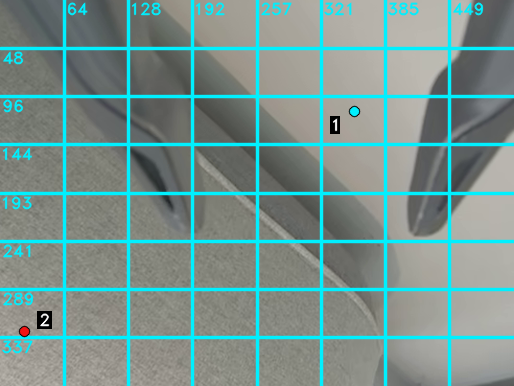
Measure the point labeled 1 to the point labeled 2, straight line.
roughly 305 mm
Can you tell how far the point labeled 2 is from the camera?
roughly 281 mm
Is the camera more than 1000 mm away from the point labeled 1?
no
